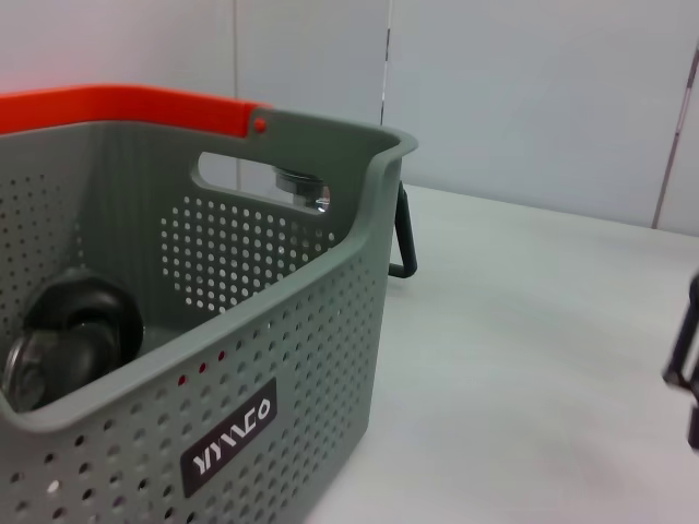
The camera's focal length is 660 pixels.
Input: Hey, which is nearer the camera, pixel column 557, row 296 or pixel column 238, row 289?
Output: pixel column 238, row 289
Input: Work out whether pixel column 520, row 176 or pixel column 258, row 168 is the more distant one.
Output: pixel column 520, row 176
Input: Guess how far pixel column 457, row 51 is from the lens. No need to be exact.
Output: about 89 cm
